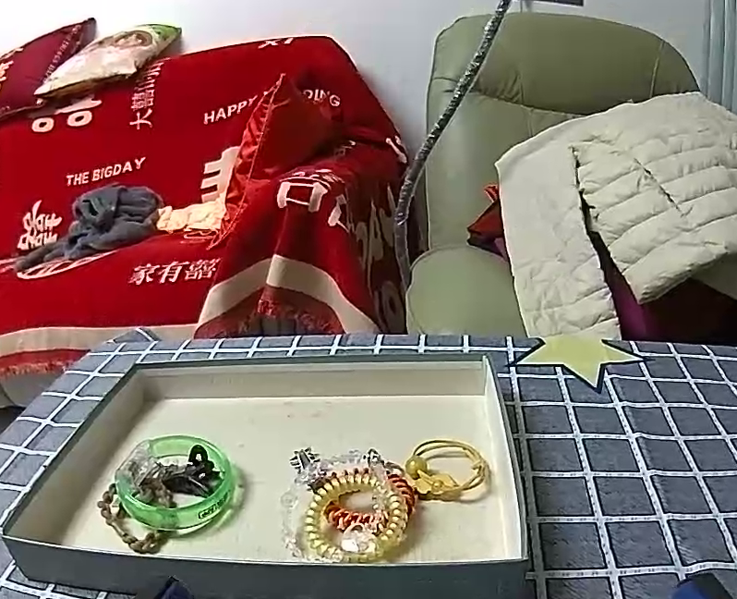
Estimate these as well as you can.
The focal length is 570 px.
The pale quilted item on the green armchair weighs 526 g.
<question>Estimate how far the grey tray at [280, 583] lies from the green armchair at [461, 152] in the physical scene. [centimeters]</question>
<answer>115.0 centimeters</answer>
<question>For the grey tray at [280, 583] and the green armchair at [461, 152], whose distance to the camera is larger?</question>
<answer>the green armchair</answer>
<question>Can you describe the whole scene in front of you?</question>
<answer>An open shallow box holding bracelets and hair ties sits on a table with a grey and white checked cloth. Behind it are a sofa covered with a red blanket with white lettering and a green armchair with a pale quilted item draped over it. A grey cloth and some cushions lie on the sofa.</answer>
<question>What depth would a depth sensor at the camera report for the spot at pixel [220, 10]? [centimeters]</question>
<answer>176.4 centimeters</answer>
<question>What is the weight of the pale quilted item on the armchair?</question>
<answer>526 g</answer>
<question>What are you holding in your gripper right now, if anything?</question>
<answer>Nothing visible</answer>
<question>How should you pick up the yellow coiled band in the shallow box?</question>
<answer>Grip it lightly by its free edge and lift slowly so it doesn't stretch or drag the bands next to it.</answer>
